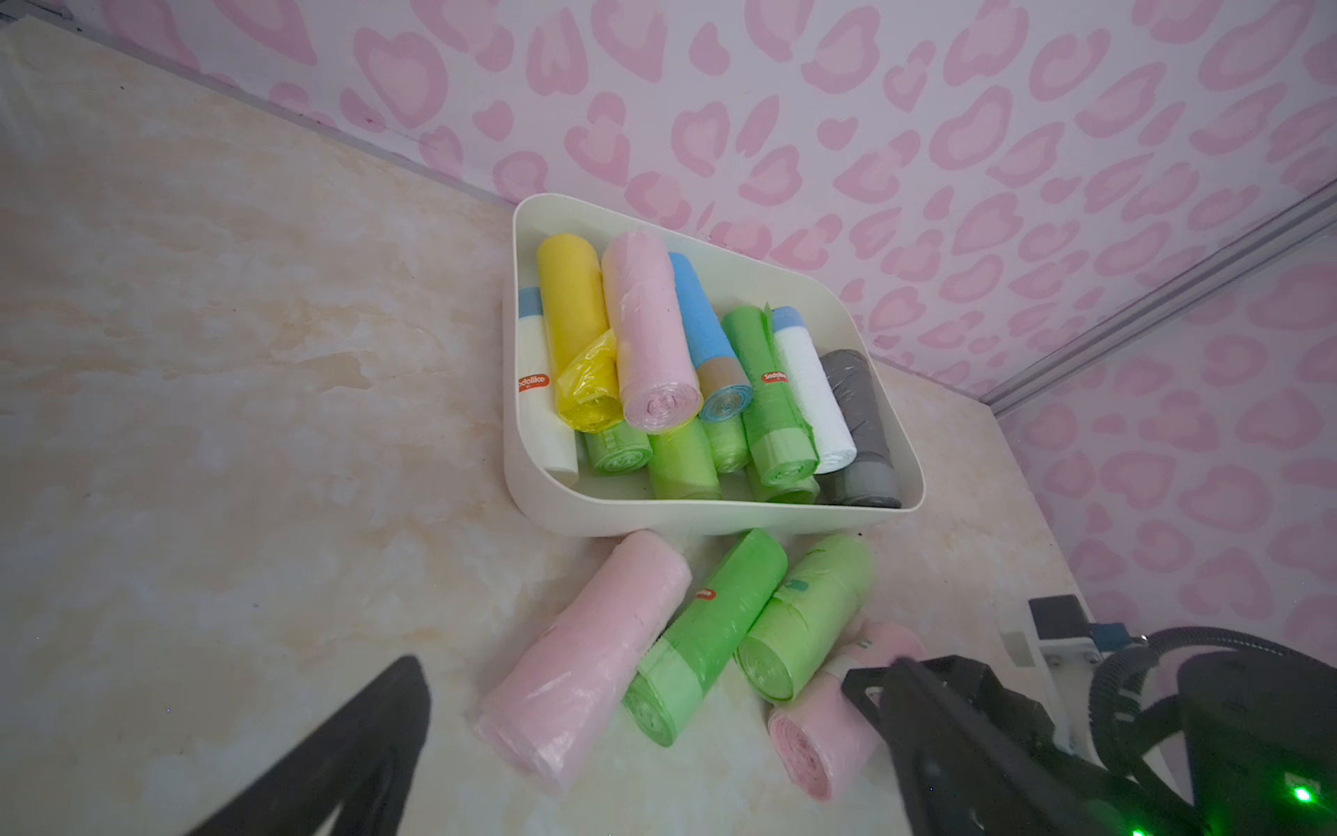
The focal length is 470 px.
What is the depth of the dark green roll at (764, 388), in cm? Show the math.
Physical span: about 14.7 cm
Edge pixels: (742, 307), (791, 482)
Apparent span = sqrt((791 - 742)^2 + (482 - 307)^2) = 182 px
Depth = focal length * physical span / apparent span = 470 * 14.7 / 182 = 38.0 cm
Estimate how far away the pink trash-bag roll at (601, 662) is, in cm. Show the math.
Physical span: about 5.1 cm
Edge pixels: (551, 625), (629, 684)
Apparent span = sqrt((629 - 551)^2 + (684 - 625)^2) = 98 px
Depth = focal length * physical span / apparent span = 470 * 5.1 / 98 = 24.5 cm
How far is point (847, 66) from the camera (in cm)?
41.0
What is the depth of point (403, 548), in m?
0.274
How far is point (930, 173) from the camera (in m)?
0.486
